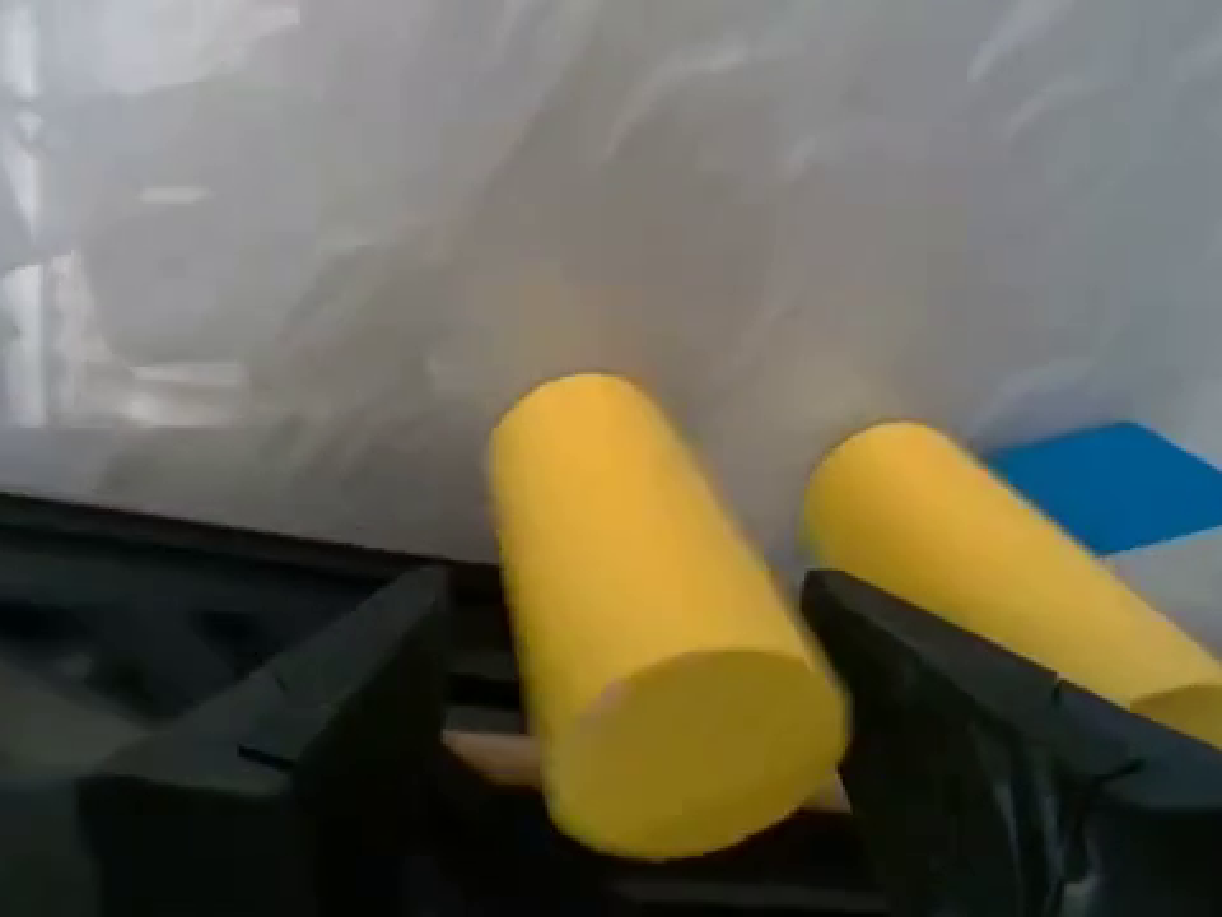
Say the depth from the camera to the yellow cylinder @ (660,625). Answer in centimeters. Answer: The depth is 8.2 centimeters.
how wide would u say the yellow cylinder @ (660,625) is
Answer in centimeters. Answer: About 3.0 centimeters, judging by the image.
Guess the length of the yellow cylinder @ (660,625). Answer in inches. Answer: I'd say 2.6 inches.
